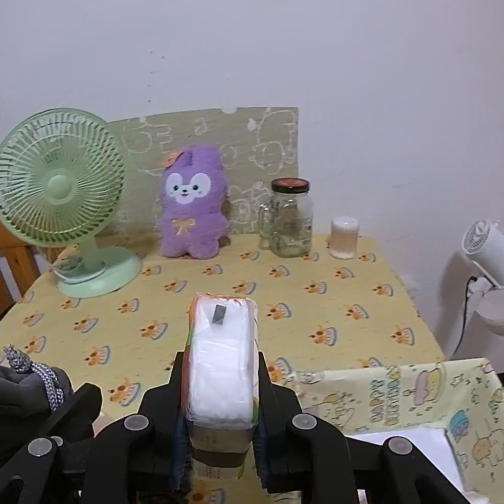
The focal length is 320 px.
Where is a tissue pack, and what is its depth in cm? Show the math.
Position in the image: (222, 365)
Edge pixels: (183, 379), (257, 382)
Size in the image = √((257 − 183)² + (382 − 379)²) = 74 px
Physical size ≈ 2.2 cm
Distance from the camera = focal length × physical size ÷ size in the image = 320 × 2.2 ÷ 74 = 9.5 cm
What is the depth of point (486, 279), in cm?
51.9
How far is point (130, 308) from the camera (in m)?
0.482
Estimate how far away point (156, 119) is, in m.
0.575
